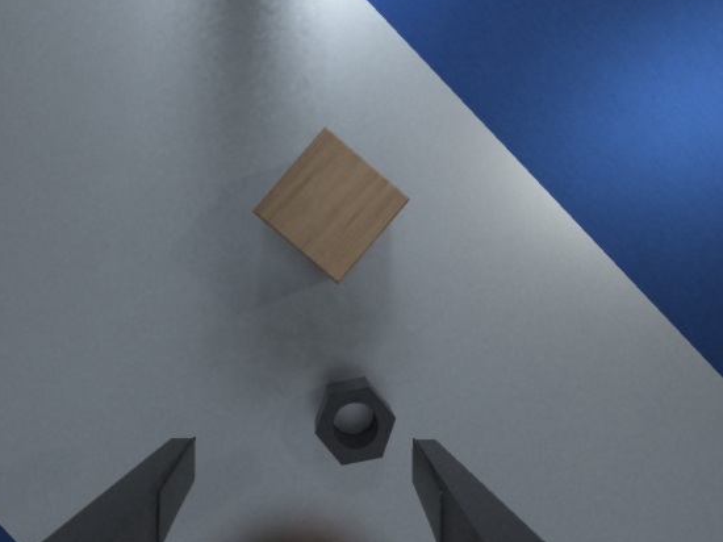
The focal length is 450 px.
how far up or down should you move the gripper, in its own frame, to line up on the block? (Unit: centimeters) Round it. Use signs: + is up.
9
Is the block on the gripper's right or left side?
right
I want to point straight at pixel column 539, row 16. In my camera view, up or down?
up
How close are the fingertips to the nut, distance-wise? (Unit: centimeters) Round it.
6
